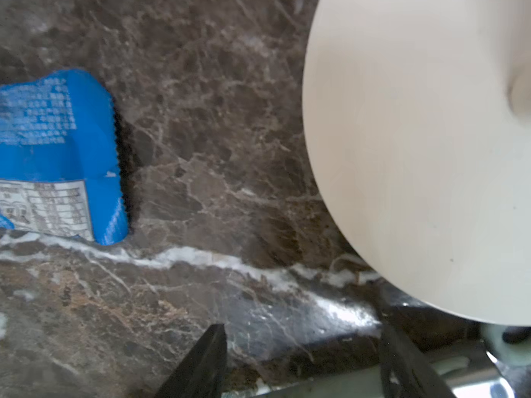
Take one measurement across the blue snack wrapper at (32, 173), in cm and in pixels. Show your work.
Actual span ≈ 5.5 cm
Opposite edges: (32, 82), (32, 231)
Span in pixels = 231 - 82 = 149 px
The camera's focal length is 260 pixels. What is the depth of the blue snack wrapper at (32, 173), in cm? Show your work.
Depth = focal length * actual span / span in pixels = 260 * 5.5 / 149 = 9.6 cm
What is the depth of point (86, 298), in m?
0.125
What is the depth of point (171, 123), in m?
0.099
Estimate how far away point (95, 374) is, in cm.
13.5
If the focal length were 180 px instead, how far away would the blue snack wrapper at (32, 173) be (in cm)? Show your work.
Depth = focal length * actual span / span in pixels = 180 * 5.5 / 149 = 6.6 cm
